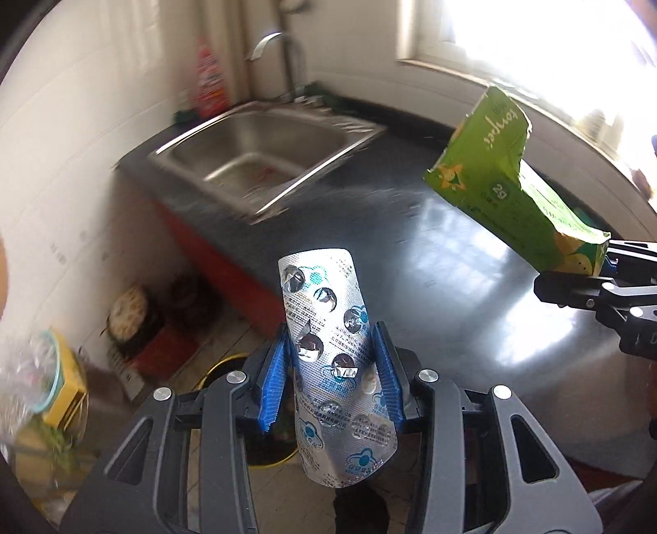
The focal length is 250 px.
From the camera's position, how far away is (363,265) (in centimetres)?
29.0

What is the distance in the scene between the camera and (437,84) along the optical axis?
1.361 ft

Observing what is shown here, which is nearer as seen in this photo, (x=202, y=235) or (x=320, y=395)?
(x=320, y=395)

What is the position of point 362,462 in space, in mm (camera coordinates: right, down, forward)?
(16, 93, 93)

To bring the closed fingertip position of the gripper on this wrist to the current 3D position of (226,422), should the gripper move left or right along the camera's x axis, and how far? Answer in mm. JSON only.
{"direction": "left", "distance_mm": 28}

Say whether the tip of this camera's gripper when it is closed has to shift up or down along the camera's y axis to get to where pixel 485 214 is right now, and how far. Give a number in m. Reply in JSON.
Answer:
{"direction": "up", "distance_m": 0.063}

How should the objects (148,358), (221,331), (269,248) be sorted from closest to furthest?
(269,248)
(148,358)
(221,331)

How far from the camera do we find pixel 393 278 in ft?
0.913

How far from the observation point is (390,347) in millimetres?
105

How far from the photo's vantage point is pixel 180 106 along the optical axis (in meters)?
0.640

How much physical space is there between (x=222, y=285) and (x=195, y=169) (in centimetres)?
38.3

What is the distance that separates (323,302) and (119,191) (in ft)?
3.009

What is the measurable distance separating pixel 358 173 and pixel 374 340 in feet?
1.125

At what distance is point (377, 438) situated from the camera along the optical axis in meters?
0.099

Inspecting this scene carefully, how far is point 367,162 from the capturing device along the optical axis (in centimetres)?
42.5

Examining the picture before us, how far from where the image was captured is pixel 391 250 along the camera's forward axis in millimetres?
302

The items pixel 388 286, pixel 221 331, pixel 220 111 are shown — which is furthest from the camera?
pixel 221 331

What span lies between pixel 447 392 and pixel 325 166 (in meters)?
0.402

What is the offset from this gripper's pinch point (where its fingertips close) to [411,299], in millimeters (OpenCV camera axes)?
(89, 0, 131)

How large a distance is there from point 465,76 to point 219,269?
0.766m

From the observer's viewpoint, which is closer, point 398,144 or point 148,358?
point 398,144

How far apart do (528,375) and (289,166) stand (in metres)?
0.725

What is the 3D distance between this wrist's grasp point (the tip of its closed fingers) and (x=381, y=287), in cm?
15.3

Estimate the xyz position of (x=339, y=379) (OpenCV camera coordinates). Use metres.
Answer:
(0.005, 0.050, 0.105)

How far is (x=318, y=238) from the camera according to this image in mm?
316

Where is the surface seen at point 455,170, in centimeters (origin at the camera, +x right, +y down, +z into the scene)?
(6.2, -4.8, 10.8)

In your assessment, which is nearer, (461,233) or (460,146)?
(460,146)
